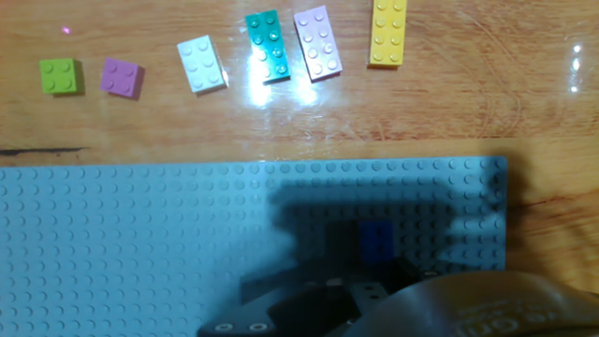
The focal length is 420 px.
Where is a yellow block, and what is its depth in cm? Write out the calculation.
Pixel: (386, 41)
Endpoints: (372, 31), (404, 33)
Apparent span = √((404 − 372)² + (33 − 31)²) = 32 px
Physical span ≈ 1.6 cm
Distance from the camera = focal length × physical span / apparent span = 420 × 1.6 / 32 = 21.0 cm
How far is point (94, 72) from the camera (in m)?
0.216
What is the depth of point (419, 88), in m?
0.221
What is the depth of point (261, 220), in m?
0.220
